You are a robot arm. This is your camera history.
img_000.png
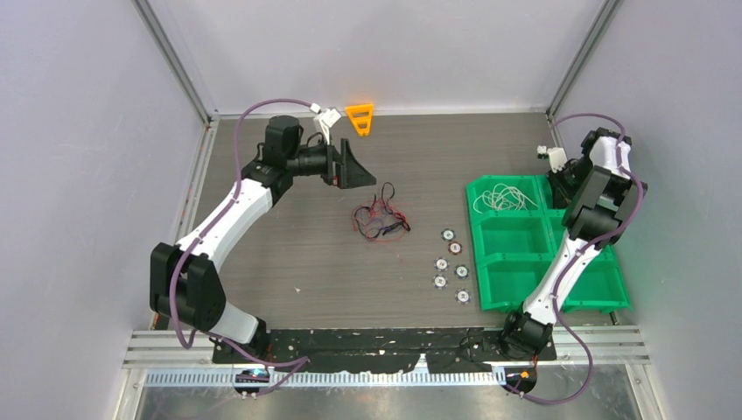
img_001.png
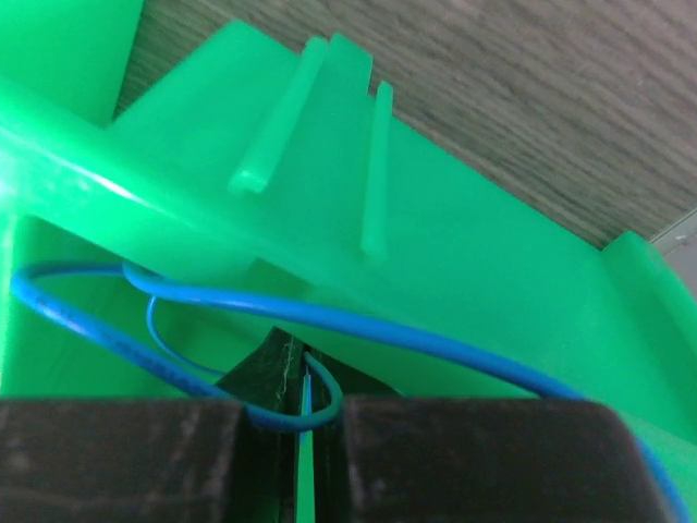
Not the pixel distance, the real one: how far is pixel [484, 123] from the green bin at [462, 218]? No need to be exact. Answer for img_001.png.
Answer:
roughly 34 mm
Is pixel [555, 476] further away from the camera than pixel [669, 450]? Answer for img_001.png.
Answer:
nope
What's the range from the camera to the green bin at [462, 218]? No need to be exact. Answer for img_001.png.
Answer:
roughly 98 mm
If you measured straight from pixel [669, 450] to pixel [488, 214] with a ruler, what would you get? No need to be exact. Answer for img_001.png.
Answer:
roughly 56 mm
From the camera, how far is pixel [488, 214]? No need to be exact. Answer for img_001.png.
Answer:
roughly 109 mm
